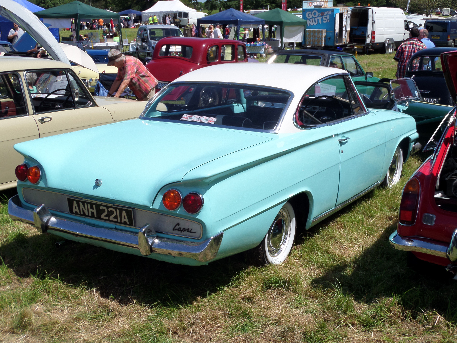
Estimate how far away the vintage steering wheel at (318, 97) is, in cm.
611.5
